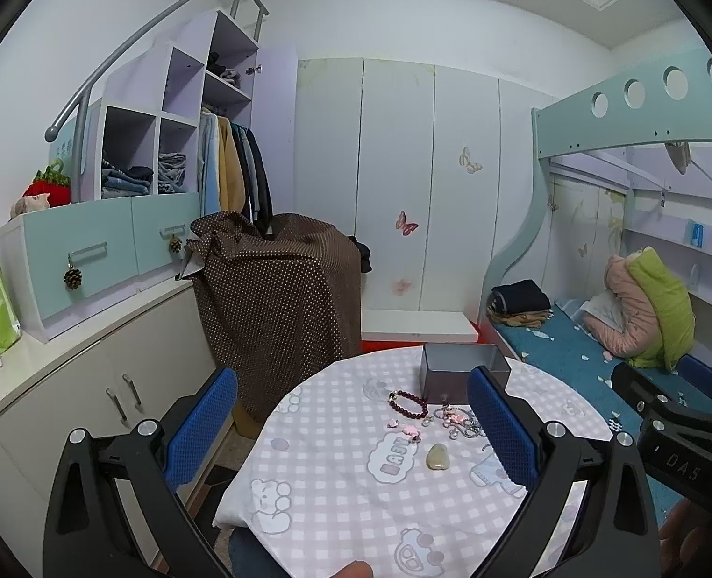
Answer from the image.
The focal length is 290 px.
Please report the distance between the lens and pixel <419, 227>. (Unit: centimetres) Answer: Looks like 150.0 centimetres.
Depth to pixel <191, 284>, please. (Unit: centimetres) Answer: The depth is 84.0 centimetres.
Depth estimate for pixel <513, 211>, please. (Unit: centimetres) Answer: Maybe 141.9 centimetres.
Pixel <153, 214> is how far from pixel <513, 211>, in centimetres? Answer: I'd say 169.6 centimetres.
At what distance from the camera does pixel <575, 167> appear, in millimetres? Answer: I'd estimate 1249 millimetres.
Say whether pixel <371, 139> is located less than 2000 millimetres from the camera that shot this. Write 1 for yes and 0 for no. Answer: 1
